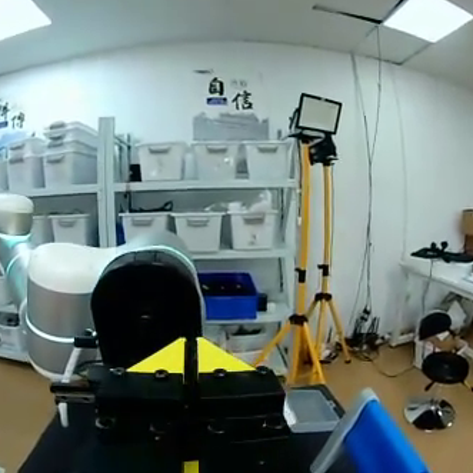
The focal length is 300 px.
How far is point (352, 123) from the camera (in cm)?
219.3
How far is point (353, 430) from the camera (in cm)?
26.1
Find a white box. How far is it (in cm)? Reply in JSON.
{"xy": [197, 227], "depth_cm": 170.3}
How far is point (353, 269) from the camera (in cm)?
228.5
